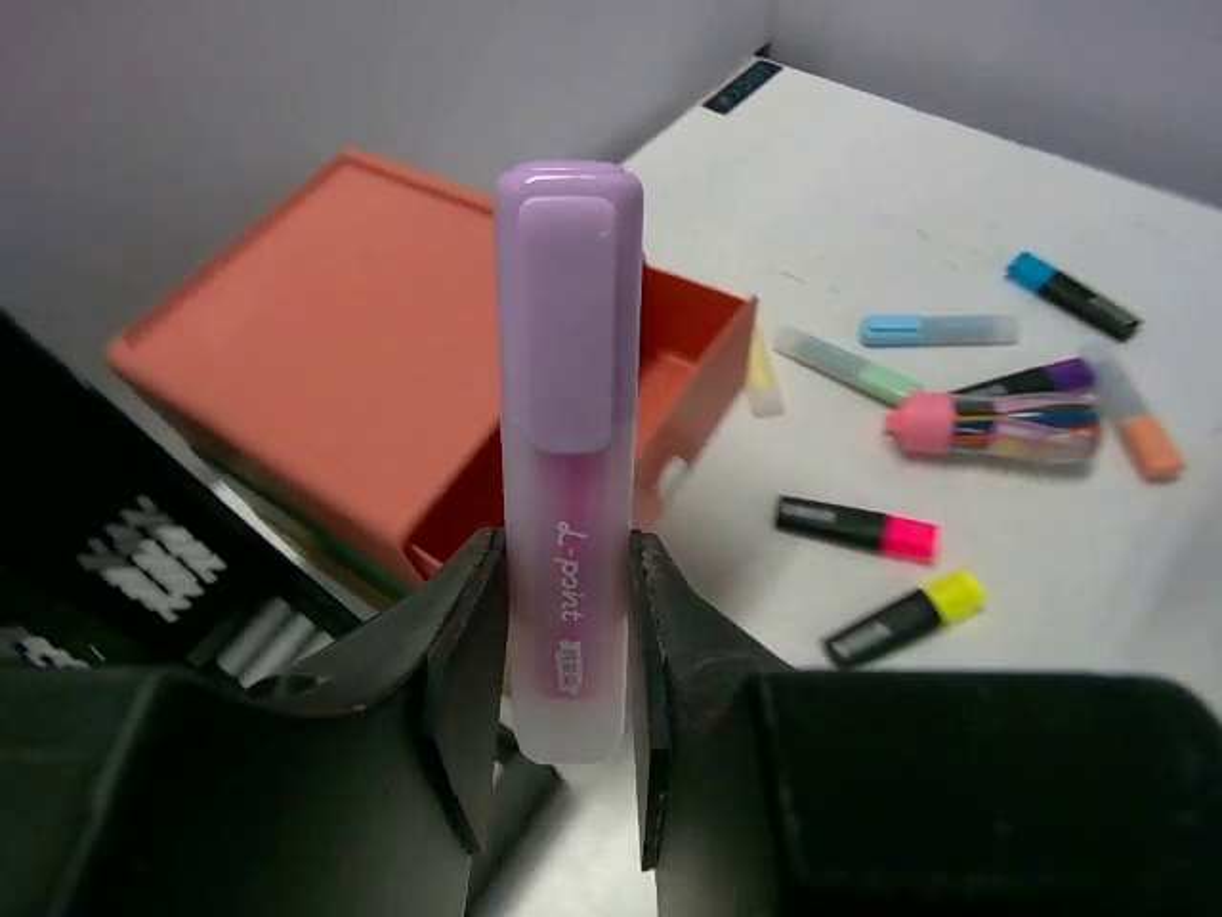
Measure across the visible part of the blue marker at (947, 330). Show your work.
Physical size ≈ 11.9 cm
Endpoints: (860, 330), (1016, 330)
Size in pixels = 1016 - 860 = 156 px
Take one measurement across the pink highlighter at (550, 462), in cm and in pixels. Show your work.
Physical size ≈ 2.3 cm
Endpoints: (503, 462), (632, 462)
Size in pixels = 632 - 503 = 129 px
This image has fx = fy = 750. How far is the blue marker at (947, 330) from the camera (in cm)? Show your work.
Distance = focal length × physical size / size in pixels = 750 × 11.9 / 156 = 57.2 cm
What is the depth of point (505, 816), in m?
0.383
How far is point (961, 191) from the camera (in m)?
0.688
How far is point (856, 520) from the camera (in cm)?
50.0
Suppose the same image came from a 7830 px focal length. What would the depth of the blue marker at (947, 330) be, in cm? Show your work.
Distance = focal length × physical size / size in pixels = 7830 × 11.9 / 156 = 597.3 cm
